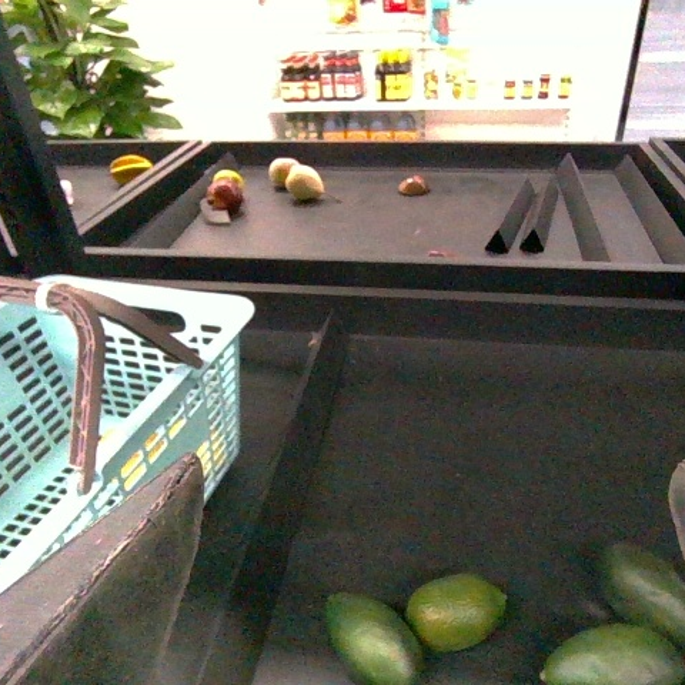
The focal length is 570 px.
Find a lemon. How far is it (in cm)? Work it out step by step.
Pixel: (454, 612)
Opposite edges: (423, 642), (484, 581)
Size in pixels = √((484 - 423)² + (642 - 581)²) = 86 px
True size ≈ 6.9 cm
Depth = focal length · true size / size in pixels = 570 · 6.9 / 86 = 45.7 cm
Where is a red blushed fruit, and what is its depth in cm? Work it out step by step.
Pixel: (229, 189)
Opposite edges: (207, 190), (243, 199)
Size in pixels = √((243 - 207)² + (199 - 190)²) = 37 px
True size ≈ 7.7 cm
Depth = focal length · true size / size in pixels = 570 · 7.7 / 37 = 118.6 cm
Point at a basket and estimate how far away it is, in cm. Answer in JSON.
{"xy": [26, 474], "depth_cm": 63.0}
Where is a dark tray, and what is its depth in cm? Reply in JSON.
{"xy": [505, 434], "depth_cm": 69.8}
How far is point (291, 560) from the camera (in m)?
0.56
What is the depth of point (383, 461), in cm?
66.5
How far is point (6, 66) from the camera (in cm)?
77.0
